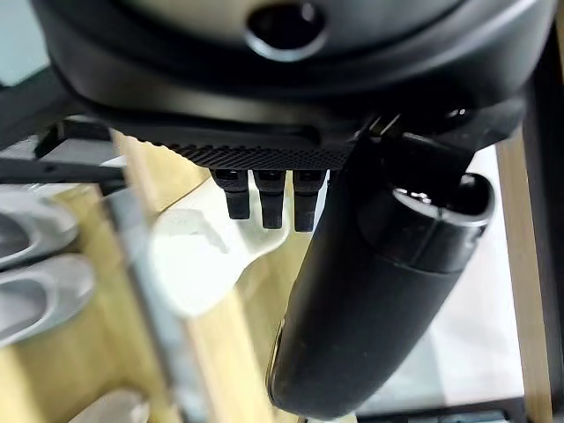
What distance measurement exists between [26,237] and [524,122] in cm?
60.7

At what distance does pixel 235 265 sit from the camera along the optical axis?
0.237 metres

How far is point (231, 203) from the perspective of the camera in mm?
162

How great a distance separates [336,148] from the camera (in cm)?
6.5

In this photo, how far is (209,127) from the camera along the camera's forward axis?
56mm

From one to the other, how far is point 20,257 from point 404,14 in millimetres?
511

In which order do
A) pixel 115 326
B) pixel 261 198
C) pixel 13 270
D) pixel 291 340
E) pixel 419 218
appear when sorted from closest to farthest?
1. pixel 419 218
2. pixel 291 340
3. pixel 261 198
4. pixel 13 270
5. pixel 115 326

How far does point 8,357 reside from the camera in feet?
1.140

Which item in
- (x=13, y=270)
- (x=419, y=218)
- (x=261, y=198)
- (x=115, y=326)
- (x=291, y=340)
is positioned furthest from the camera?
(x=115, y=326)

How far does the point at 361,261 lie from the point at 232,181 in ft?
0.319

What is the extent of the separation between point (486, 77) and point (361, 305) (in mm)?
47

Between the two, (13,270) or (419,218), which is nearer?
(419,218)

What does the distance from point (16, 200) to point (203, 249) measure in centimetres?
34.4

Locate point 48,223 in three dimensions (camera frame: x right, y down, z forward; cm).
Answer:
(-36.3, 0.3, 39.3)

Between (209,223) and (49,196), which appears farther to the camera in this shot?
(49,196)

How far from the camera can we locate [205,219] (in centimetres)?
21.8

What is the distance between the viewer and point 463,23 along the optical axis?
38 mm

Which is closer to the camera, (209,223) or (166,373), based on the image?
(209,223)

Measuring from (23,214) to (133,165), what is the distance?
30.6 cm

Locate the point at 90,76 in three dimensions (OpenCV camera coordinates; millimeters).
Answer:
(-37, -26, 48)

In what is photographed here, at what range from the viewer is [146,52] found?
0.043 metres

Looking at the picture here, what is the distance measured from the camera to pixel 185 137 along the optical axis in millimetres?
61

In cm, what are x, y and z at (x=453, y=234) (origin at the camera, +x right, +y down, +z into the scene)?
(2.7, 0.2, 4.7)
